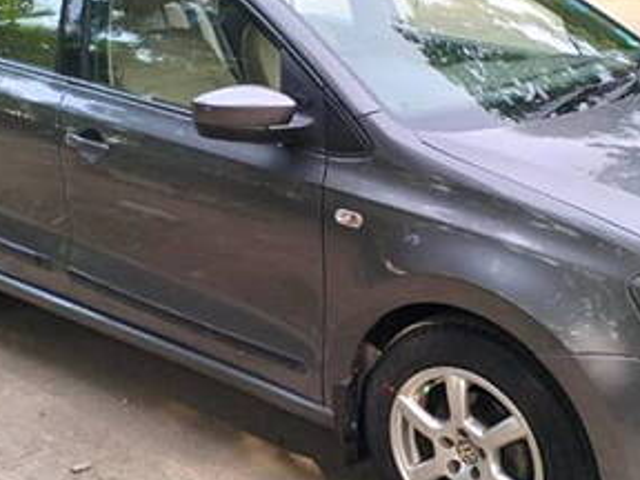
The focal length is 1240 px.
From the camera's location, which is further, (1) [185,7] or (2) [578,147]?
(1) [185,7]

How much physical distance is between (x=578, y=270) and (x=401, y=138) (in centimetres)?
64

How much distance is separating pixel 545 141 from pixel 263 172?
0.78 meters

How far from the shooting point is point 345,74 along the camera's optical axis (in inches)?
134

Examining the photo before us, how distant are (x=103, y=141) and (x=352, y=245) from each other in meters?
1.06

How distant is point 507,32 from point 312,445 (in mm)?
1488

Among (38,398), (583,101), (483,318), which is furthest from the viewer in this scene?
(38,398)

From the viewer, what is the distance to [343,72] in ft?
11.2

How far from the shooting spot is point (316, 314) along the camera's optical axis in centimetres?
343

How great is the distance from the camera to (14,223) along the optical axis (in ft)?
14.3

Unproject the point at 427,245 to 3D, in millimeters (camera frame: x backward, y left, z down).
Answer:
(-3100, -271, 14)

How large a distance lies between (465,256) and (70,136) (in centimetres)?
160

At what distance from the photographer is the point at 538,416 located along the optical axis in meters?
2.97

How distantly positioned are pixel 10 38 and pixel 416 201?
6.46 feet

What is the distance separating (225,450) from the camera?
398 cm

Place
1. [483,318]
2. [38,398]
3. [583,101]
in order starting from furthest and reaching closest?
[38,398] → [583,101] → [483,318]

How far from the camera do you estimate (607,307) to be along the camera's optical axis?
282cm

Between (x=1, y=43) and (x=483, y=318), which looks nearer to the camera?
(x=483, y=318)

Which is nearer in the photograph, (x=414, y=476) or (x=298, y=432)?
(x=414, y=476)

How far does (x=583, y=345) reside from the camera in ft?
9.32

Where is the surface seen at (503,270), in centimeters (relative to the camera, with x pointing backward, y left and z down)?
(-296, -44, 7)

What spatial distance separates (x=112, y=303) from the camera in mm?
4075

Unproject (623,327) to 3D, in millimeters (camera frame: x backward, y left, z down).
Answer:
(-2800, -689, 199)
